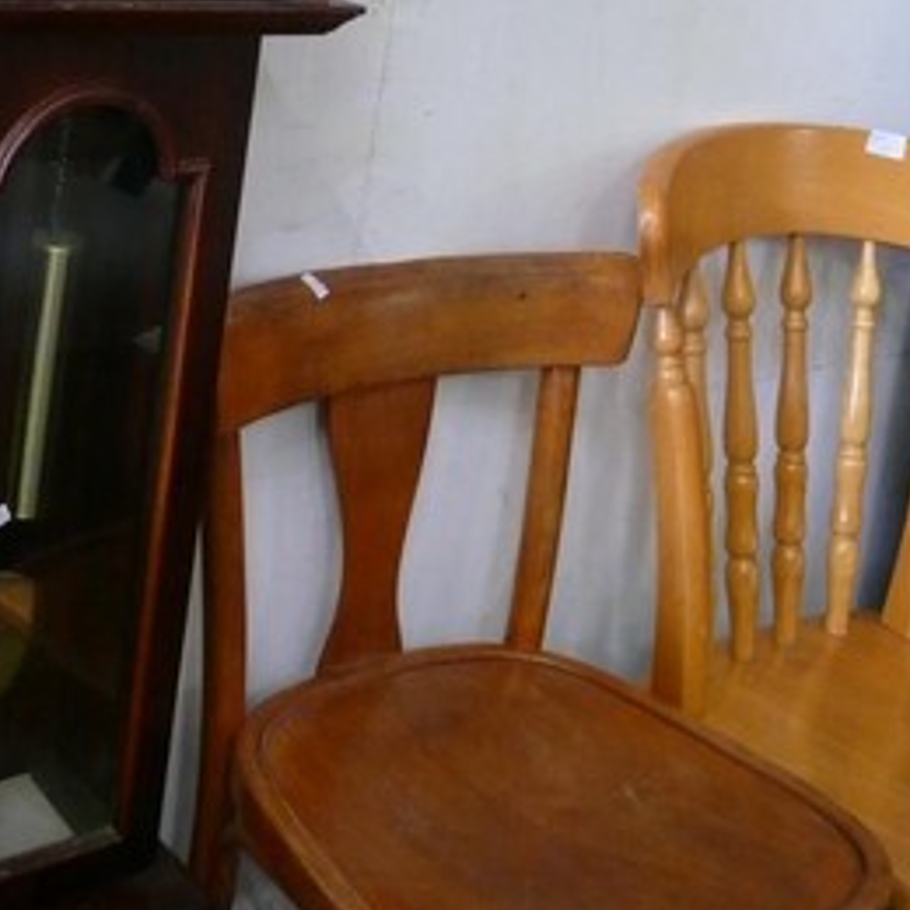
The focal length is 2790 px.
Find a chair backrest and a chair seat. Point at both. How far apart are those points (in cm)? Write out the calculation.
Chair backrest: pixel (386, 442), depth ≈ 215.0 cm
Chair seat: pixel (848, 733), depth ≈ 225.3 cm
Gap in the image plane ≈ 44.9 cm
Depth gap = 225.3 − 215.0 = 10.3 cm
Straight-line distance = √(gap in the image plane² + depth gap²) = √(44.9² + 10.3²) = 46.1 cm
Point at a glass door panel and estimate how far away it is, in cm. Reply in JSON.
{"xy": [43, 495], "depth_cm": 186.9}
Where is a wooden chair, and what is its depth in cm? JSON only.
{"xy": [705, 526], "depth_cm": 222.8}
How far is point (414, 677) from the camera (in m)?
2.169
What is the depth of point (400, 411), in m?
2.150
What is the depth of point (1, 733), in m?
1.907
